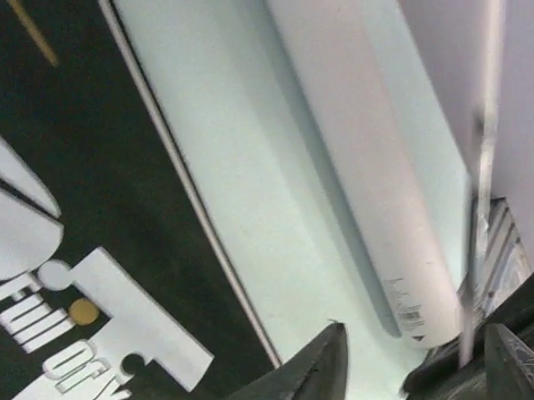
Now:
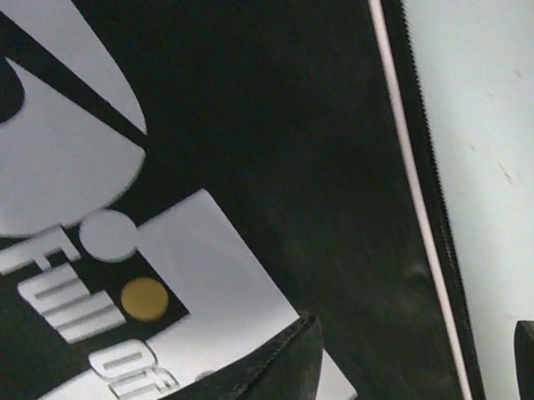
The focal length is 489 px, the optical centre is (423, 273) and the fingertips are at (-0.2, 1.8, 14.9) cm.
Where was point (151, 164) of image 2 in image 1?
[67, 234]
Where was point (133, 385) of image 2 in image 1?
[77, 376]
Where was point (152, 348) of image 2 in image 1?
[91, 345]
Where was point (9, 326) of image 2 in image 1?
out of view
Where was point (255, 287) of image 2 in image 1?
[141, 299]
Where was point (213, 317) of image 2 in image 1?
[125, 319]
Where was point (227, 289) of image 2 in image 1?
[127, 302]
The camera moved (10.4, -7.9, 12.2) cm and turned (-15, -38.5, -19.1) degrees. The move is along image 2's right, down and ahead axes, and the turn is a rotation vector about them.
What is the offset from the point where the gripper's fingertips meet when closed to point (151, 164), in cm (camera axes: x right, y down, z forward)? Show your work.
Same point in image 1: (67, 234)
Lens distortion: small
With the camera's turn undone = (67, 234) rotated by (15, 38.5, 19.1) degrees = (478, 66)
Shift in x = 478 − 151 = 327 px
Pixels from centre = 478 − 423 = 55 px
Depth = (focal length × move right − pixels from centre × move ahead) / shift = (489 × 10.4 − 55 × 12.2) / 327 = (5085.6 − 671) / 327 = 4414.6 / 327 = 13.5 cm
Right of the camera = (x − centre x) × depth / focal length = (151 − 423) × 13.5 / 489 = -7.5 cm
Down from the camera = (y − centre y) × depth / focal length = (164 − 273) × 13.5 / 489 = -3.0 cm
From the fingertips = (right, down, depth) − fingertips = (-7.5, -3.0, 13.5) − (-0.2, 1.8, 14.9) = (-7.3, -4.8, -1.4) cm
Between the fingers? no
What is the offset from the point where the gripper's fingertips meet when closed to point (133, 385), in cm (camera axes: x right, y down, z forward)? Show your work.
Same point in image 1: (77, 376)
Lens distortion: small
With the camera's turn undone = (77, 376) rotated by (15, 38.5, 19.1) degrees = (455, 190)
Shift in x = 455 − 133 = 322 px
Pixels from centre = 455 − 423 = 32 px
Depth = (focal length × move right − pixels from centre × move ahead) / shift = (489 × 10.4 − 32 × 12.2) / 322 = (5085.6 − 390.4) / 322 = 4695.2 / 322 = 14.6 cm
Right of the camera ≈ -8.8 cm
Down from the camera ≈ 3.4 cm
From the fingertips = (right, down, depth) − fingertips = (-8.8, 3.4, 14.6) − (-0.2, 1.8, 14.9) = (-8.6, 1.6, -0.3) cm
Between the fingers? no
